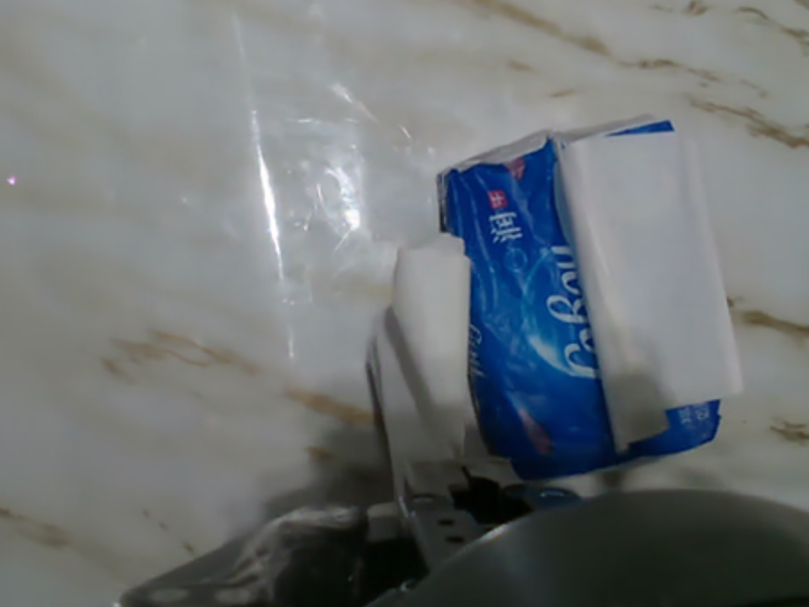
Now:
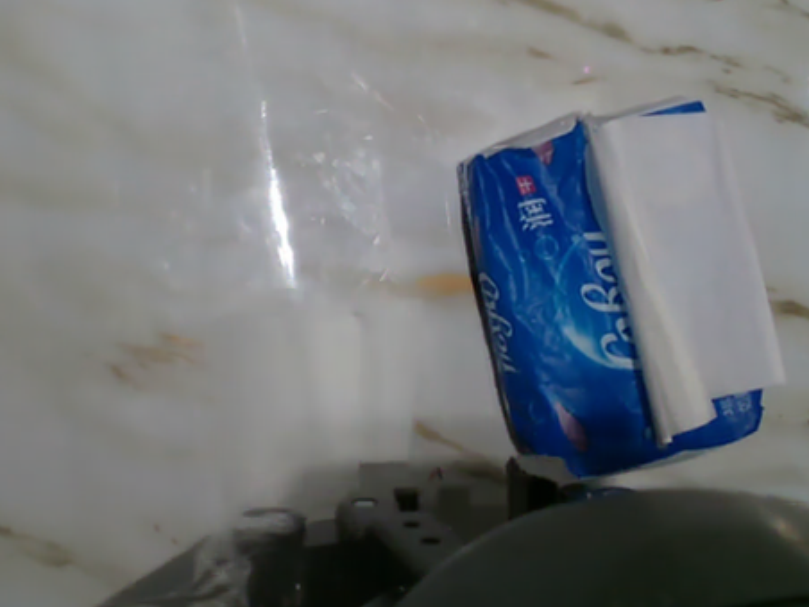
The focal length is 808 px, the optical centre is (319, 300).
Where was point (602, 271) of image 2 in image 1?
[567, 283]
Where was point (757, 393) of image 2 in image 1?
[715, 403]
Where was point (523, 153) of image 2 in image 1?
[495, 168]
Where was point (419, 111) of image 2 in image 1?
[402, 122]
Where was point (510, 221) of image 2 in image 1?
[482, 233]
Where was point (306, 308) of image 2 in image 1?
[290, 310]
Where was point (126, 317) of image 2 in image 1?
[119, 316]
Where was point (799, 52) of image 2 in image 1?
[776, 67]
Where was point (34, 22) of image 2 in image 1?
[35, 32]
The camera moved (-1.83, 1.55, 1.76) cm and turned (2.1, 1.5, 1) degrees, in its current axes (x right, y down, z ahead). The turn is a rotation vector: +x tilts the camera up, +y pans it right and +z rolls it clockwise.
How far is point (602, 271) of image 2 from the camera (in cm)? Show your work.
Same point in image 1: (567, 283)
Lens distortion: small
Corrected for the turn = (567, 283) rotated by (-2.1, -1.5, -1) degrees = (544, 309)
Disparity in x = 544 - 602 = -58 px
Pixels from centre = 544 - 319 = 225 px
Depth = (focal length * move right - pixels from centre * move ahead) / disparity = (808 * (-1.83) - 225 * 1.76) / (-58) = (-1478.64 - 396) / (-58) = -1874.64 / (-58) = 32.3 cm
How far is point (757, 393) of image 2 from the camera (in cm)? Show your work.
Same point in image 1: (715, 403)
Lens distortion: small
Corrected for the turn = (715, 403) rotated by (-2.1, -1.5, -1) degrees = (693, 425)
Disparity in x = 693 - 757 = -64 px
Pixels from centre = 693 - 319 = 374 px
Depth = (focal length * move right - pixels from centre * move ahead) / disparity = (808 * (-1.83) - 374 * 1.76) / (-64) = (-1478.64 - 658.24) / (-64) = -2136.88 / (-64) = 33.4 cm
